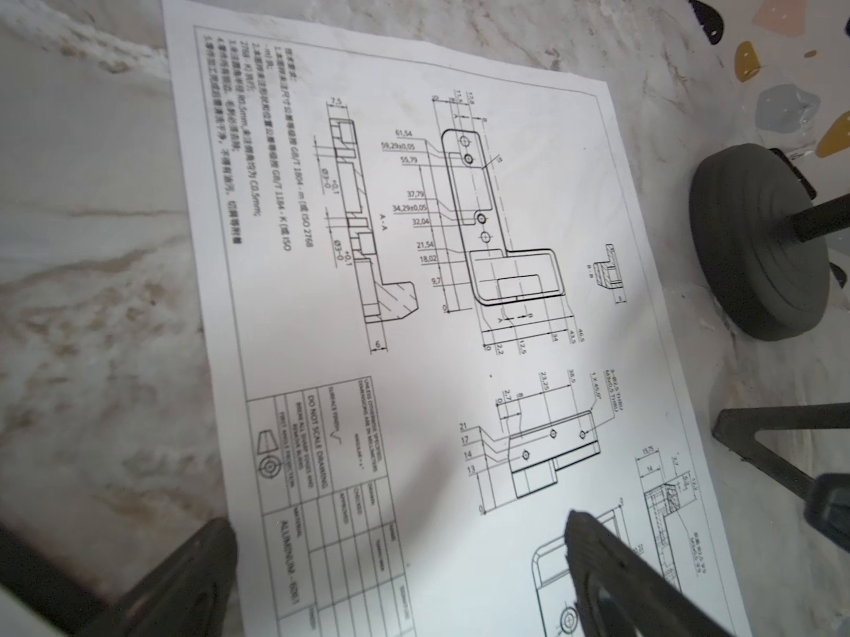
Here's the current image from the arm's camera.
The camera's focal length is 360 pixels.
sideways move to the drawing sheet @ [450, 386]: 2 cm right
fingertips to the drawing sheet @ [450, 386] along approach axis: 5 cm
